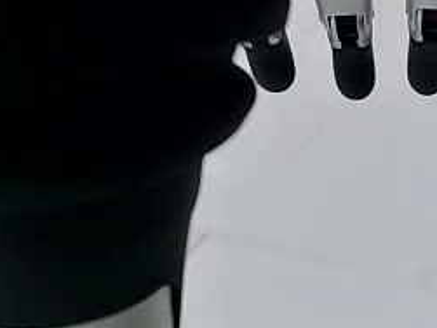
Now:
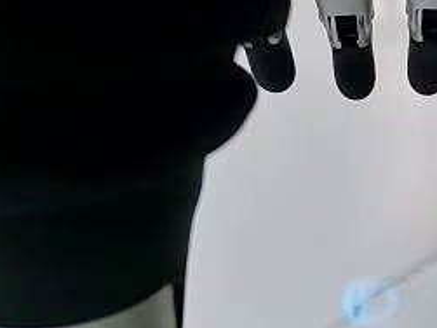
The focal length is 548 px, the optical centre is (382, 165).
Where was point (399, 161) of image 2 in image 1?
out of view
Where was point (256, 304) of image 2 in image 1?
[407, 239]
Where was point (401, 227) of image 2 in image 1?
out of view
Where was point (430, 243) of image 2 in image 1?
out of view
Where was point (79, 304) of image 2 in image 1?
on the gripper
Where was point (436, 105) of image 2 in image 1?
out of view
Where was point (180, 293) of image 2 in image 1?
on the gripper
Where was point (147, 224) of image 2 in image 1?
on the gripper
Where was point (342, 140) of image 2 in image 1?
out of view
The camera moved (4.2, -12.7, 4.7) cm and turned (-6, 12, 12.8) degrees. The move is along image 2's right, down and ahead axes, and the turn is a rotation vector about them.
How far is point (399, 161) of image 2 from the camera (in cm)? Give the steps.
In image 1: out of view, so can't triangulate
Depth by eye ~ 58.7 cm
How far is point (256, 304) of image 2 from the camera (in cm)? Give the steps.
In image 1: (407, 239)
Lens distortion: small
Without the rotation = (407, 239) rotated by (6, -12, -12.8) degrees = (302, 187)
Parallax in y = 187 - 304 = -117 px
Pixels from centre = 187 - 165 = 22 px
Depth = (focal length * move down - pixels from centre * move ahead) / parallax = (548 * (-12.7) - 22 * 4.7) / (-117) = (-6959.6 - 103.4) / (-117) = -7063 / (-117) = 60.4 cm
